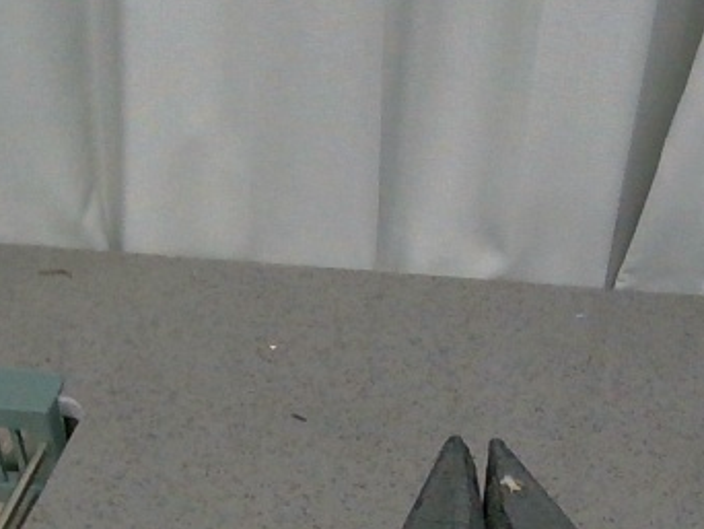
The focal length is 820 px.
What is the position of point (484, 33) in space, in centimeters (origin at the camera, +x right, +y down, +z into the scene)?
(9.1, -15.7, 56.9)

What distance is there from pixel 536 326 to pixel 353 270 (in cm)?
15.4

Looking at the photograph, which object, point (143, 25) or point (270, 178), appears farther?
point (270, 178)

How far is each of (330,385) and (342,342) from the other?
48 mm

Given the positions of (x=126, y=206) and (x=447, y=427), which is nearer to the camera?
(x=447, y=427)

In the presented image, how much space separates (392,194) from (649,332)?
22.2 centimetres

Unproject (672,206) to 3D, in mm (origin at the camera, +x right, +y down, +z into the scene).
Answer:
(240, -43, 610)

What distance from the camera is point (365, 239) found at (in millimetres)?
653

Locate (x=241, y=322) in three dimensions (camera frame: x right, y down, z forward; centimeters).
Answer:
(-7.9, 4.2, 59.7)

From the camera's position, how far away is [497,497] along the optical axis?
84 mm

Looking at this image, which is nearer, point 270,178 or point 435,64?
point 435,64

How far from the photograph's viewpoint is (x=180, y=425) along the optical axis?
50.2 centimetres

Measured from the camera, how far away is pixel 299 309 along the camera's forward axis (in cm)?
61.2

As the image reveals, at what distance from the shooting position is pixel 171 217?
66.1cm

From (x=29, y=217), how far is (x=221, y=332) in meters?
0.206

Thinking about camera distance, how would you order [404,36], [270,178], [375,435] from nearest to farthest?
1. [375,435]
2. [404,36]
3. [270,178]

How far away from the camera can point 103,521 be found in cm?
43.5

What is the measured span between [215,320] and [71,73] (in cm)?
21.1

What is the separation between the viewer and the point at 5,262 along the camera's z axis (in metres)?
0.653

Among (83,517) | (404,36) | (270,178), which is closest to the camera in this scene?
(83,517)

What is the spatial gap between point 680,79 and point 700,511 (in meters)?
0.301

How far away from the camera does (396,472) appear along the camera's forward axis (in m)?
0.472

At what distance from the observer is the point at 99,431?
0.496 m
